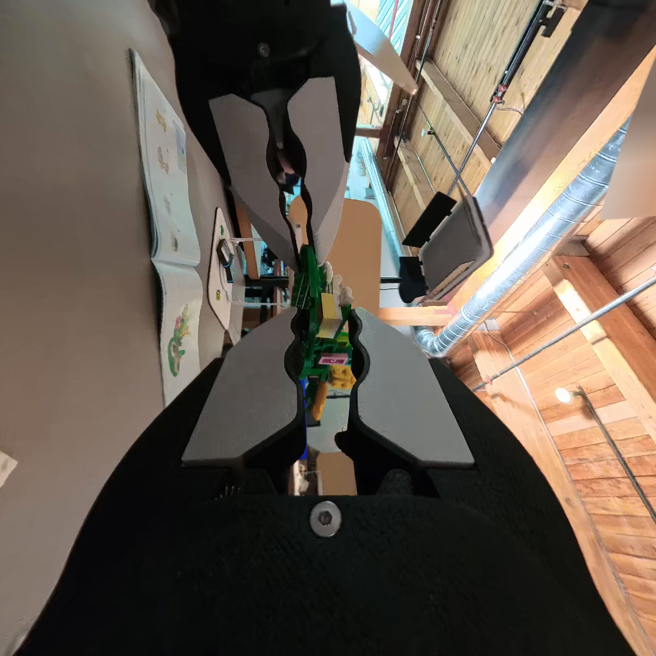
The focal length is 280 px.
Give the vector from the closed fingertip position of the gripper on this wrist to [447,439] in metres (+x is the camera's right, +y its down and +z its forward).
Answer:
(0.030, 0.036, -0.077)

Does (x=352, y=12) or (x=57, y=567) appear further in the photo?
(x=352, y=12)

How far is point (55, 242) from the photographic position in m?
0.175

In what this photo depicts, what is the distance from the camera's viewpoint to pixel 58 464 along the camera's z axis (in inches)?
6.88

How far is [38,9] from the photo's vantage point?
165 millimetres

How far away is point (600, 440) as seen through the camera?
2.334 m

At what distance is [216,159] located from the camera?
0.141 metres

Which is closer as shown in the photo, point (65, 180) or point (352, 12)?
point (65, 180)

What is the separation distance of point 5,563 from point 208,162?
1.852 ft

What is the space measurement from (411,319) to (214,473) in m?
3.500

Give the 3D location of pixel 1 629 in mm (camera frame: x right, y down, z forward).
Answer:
(-165, 152, 139)

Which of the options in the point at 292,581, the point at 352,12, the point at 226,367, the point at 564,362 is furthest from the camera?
the point at 564,362

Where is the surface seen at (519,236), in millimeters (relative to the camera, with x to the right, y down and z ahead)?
(1690, -805, 2425)

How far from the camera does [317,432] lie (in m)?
3.875

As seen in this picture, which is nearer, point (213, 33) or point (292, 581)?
point (292, 581)

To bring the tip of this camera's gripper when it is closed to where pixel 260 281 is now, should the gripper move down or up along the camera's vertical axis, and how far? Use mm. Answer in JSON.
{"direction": "up", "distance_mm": 149}

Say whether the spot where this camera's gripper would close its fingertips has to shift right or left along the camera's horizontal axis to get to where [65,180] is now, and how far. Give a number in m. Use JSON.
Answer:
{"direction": "left", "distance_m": 0.174}

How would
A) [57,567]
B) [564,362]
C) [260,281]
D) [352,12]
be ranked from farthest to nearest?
[564,362] → [260,281] → [352,12] → [57,567]

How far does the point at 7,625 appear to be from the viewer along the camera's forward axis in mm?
142

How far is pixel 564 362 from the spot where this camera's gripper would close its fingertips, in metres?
3.364

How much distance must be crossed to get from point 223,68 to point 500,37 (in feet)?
16.704

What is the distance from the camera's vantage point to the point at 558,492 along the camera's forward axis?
2.518m

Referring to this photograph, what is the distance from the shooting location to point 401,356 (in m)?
0.095

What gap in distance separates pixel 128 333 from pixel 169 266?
4.51 inches

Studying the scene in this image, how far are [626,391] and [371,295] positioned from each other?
2.260m

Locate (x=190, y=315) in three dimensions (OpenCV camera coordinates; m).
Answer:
(-0.195, -0.018, 0.390)

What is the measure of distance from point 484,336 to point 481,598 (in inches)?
150.53
